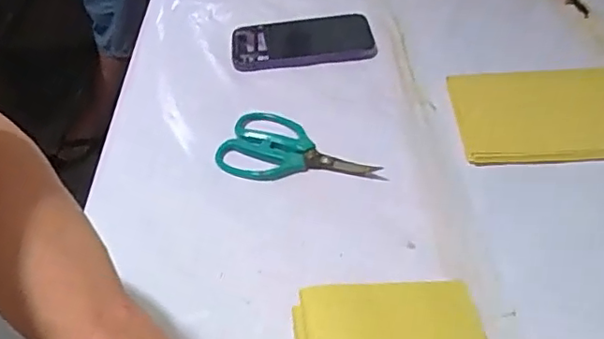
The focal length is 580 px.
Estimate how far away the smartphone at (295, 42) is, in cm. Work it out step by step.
Edge pixels: (232, 50), (372, 34)
Real size across the line of sight ≈ 16.8 cm
Size in the image = √((372 − 232)² + (50 − 34)²) = 141 px
Depth = focal length × real size / size in the image = 580 × 16.8 / 141 = 69.1 cm
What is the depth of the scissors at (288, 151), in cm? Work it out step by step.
Edge pixels: (218, 167), (381, 167)
Real size across the line of sight ≈ 15.3 cm
Size in the image = 381 − 218 = 163 px
Depth = focal length × real size / size in the image = 580 × 15.3 / 163 = 54.4 cm
